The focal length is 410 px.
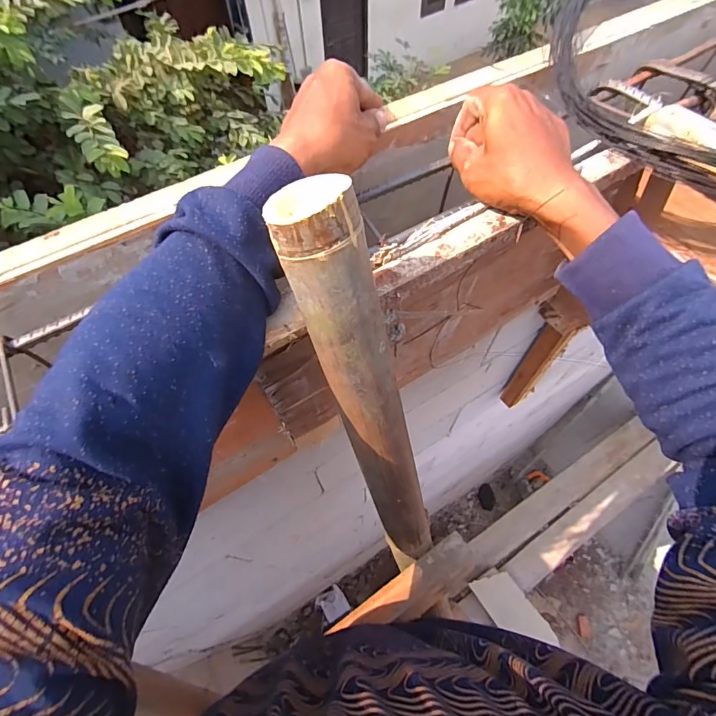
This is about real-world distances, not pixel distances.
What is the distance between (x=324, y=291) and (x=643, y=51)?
541 millimetres

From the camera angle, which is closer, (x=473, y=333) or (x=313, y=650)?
(x=313, y=650)

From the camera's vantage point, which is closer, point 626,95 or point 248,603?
point 626,95

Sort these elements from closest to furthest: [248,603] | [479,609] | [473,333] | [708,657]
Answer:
[708,657] → [473,333] → [248,603] → [479,609]

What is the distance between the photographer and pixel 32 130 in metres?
2.151

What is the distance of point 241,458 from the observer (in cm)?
48.6

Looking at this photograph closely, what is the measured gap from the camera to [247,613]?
1647 mm

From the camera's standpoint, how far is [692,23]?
0.495 m

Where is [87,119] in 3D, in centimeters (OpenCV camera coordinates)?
(-125.9, -110.9, 190.4)

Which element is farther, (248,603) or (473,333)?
(248,603)

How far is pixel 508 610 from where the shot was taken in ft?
5.979

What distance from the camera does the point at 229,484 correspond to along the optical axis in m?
0.520

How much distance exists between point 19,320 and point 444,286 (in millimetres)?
381

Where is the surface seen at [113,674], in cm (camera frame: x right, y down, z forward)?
(-10.1, 13.1, 17.0)

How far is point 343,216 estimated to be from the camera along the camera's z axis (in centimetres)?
21.9

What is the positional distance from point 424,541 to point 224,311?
0.390 metres

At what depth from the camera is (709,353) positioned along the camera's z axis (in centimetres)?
26.1

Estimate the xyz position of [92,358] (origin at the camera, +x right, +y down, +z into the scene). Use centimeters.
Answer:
(-13.3, 0.0, 20.6)

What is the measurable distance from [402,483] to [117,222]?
0.341 m

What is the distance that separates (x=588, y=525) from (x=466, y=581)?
2.094 feet

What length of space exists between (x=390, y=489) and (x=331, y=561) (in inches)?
72.43

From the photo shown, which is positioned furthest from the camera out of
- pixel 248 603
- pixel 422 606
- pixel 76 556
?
pixel 248 603

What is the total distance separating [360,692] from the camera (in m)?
0.250
